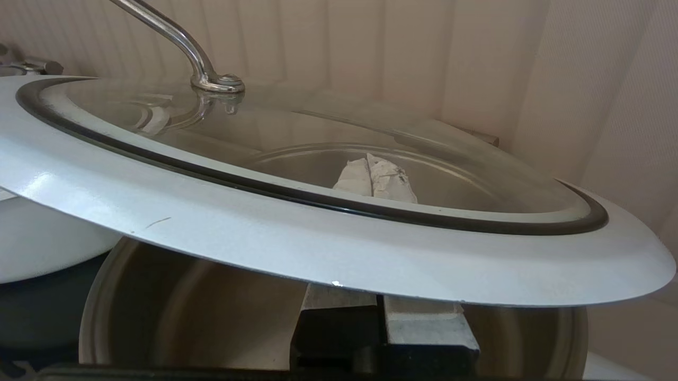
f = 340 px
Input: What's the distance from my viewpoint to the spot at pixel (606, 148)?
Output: About 12.4 inches.
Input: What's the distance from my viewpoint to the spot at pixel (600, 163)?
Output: About 12.7 inches.
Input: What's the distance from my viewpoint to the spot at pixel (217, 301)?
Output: About 12.6 inches.
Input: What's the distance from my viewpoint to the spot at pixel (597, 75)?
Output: About 11.6 inches.
